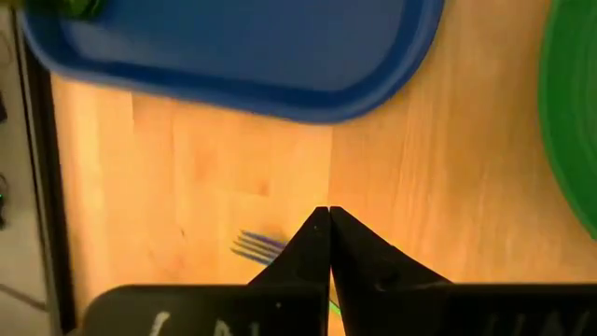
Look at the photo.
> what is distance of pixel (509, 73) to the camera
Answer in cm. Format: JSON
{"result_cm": 16.6}
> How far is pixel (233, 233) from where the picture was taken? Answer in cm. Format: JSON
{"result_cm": 25.4}
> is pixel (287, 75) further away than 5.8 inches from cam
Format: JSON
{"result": true}
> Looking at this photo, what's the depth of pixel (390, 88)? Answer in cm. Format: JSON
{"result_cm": 17.1}
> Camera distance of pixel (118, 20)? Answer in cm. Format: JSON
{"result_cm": 26.5}
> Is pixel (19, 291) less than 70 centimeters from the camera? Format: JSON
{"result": true}
